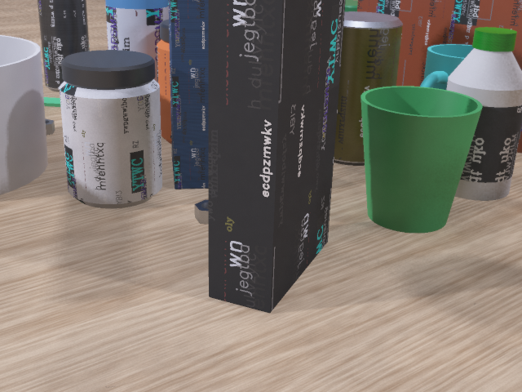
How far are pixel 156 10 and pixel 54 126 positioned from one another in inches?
5.81

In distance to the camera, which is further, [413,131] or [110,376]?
[413,131]

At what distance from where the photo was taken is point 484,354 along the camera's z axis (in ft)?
1.14

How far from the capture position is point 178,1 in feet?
1.58

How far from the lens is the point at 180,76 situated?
0.50 meters

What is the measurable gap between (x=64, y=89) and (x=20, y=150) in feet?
0.26

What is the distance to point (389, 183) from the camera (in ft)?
1.52

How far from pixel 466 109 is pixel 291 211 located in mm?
177

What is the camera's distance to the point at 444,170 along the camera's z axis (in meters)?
0.45

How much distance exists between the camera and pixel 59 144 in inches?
24.75

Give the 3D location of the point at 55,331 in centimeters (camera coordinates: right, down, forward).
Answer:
(-10.6, 7.0, 35.6)

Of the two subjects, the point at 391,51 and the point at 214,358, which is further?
the point at 391,51

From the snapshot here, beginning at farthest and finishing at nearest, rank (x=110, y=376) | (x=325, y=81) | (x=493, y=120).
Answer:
(x=493, y=120) → (x=325, y=81) → (x=110, y=376)

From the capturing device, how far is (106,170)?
48.2cm

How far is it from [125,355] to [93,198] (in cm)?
17.9

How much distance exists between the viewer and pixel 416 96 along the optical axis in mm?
505

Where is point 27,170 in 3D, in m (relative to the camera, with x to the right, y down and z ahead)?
(-0.181, -0.020, 0.535)
